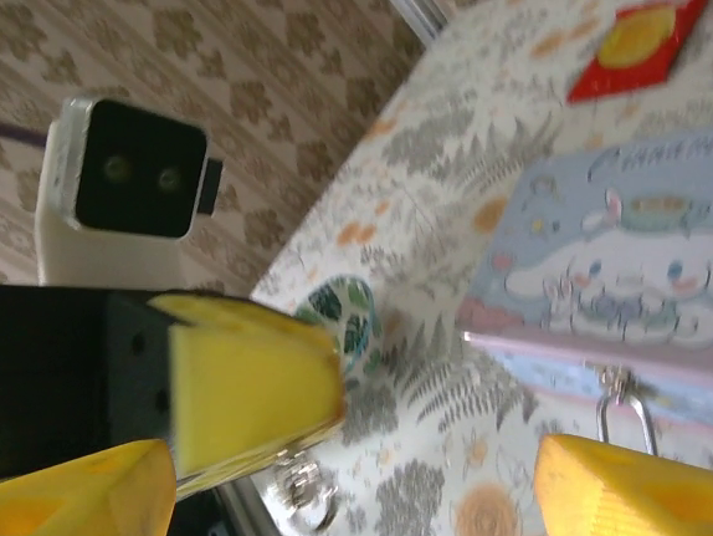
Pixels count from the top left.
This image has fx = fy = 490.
What is the depth value of the pale blue tin located at (x=617, y=264)? Roughly is fine.
0.23 metres
How far would I have to move to get from the pale blue tin located at (x=617, y=264) to the key located at (x=291, y=473) in a straight line? Roughly is fine.
0.32 metres
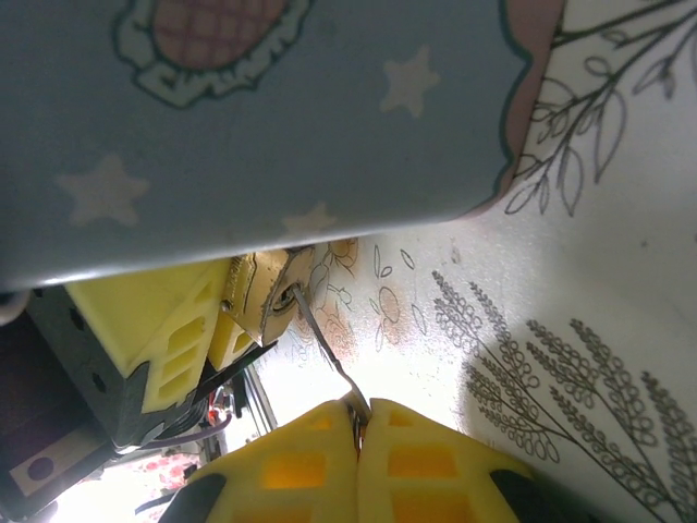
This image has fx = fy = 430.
What is the depth value of point (x=327, y=89)? Roughly is fine.
0.04 metres
How far would I have to move to get from point (x=316, y=352) to the padlock located at (x=261, y=295) in a straight line? Roughly is fine.
0.06 metres
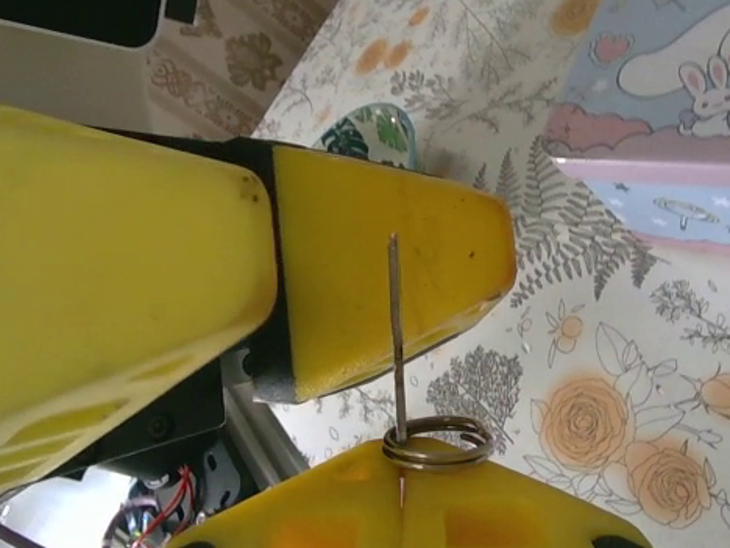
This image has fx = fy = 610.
What is the depth value of point (x=86, y=17)? Roughly is fine.
0.13 metres
How far would I have to move to get from point (x=74, y=428) to point (x=577, y=475) in a straight line? Roughly is fine.
0.22 metres
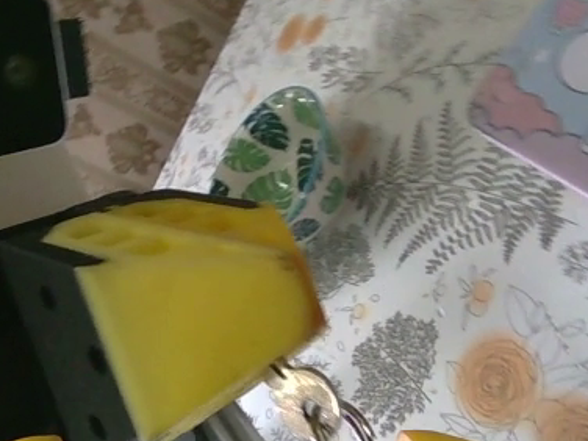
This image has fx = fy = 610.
What is the depth value of point (x=390, y=85)? Roughly is fine.
0.42 metres
How far would I have to move to get from point (x=516, y=10) to point (x=146, y=250) in a straight line? Roughly is fine.
0.31 metres
